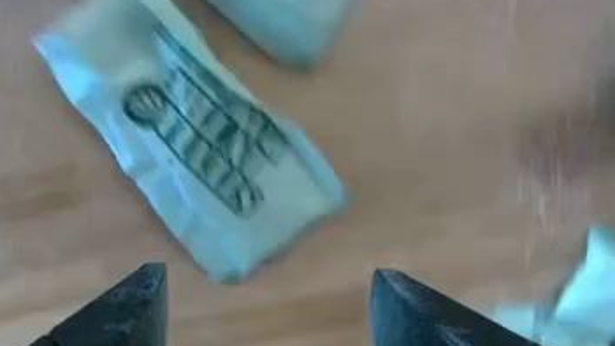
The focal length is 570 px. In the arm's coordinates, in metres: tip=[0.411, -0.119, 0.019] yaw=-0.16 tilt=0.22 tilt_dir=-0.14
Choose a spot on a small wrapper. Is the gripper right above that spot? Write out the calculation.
Small wrapper: at (231, 173)
Where the gripper would land: (260, 268)
Offset right in the picture ≈ -0.007 m
Offset up in the picture ≈ 0.022 m
Picture right, in the arm's axes = (cos(yaw), sin(yaw)) = (cos(-0.16), sin(-0.16)) = (0.987, -0.159)
Picture up, in the arm's axes = (-sin(yaw), cos(yaw)) = (0.159, 0.987)
Move = offset right × picture right + offset up × picture up = -0.007 × (0.987, -0.159) + 0.022 × (0.159, 0.987) = (-0.003, 0.023) m
Goal = tip + move = (0.411, -0.119) + (-0.003, 0.023) = (0.408, -0.096) m
Length of the move = √((-0.003)² + 0.023²) = 0.023 m
Lined up (within 0.02 m)? 0.023 ≥ 0.02, so no
